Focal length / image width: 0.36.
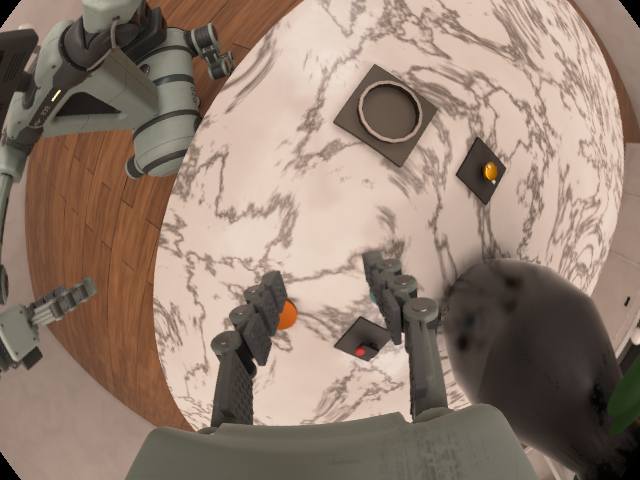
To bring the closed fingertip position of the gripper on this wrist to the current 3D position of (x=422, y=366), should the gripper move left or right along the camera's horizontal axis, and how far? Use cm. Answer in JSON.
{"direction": "right", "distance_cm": 2.9}

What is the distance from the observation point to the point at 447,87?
1.078 feet

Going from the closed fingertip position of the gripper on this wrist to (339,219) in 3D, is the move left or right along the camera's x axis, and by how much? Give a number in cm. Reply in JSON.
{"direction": "right", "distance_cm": 3.2}

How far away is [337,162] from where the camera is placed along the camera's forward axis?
378mm

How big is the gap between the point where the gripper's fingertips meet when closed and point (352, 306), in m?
0.332

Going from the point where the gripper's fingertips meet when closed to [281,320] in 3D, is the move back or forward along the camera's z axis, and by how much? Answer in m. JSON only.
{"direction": "forward", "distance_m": 0.309}

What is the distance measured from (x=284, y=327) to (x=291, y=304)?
0.204 feet

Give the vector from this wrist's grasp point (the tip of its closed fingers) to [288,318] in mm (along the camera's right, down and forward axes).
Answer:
(-67, 131, 307)

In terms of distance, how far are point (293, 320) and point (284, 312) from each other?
1.03 inches

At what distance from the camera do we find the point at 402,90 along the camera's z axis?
319 millimetres

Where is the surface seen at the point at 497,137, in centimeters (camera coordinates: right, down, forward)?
(37.1, -21.4, 34.9)

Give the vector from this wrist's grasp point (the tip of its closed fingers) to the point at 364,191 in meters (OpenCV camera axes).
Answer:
(0.075, -0.115, 0.245)

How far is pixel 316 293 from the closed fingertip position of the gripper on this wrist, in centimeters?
31.0

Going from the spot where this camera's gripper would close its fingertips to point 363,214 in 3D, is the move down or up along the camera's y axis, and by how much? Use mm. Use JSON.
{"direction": "up", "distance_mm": 76}

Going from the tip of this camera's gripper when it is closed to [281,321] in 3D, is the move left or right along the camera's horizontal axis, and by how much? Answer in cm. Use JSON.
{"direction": "left", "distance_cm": 8.2}

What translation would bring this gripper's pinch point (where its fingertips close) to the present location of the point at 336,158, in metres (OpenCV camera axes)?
(0.026, -0.169, 0.230)

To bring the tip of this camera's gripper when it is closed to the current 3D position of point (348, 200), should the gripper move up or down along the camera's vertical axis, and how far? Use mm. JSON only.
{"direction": "up", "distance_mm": 99}

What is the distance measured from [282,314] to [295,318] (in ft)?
0.091

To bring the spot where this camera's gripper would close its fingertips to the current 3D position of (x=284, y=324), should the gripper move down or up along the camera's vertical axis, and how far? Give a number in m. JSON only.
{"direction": "down", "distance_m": 0.146}

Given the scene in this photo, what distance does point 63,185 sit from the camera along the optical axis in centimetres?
111.6
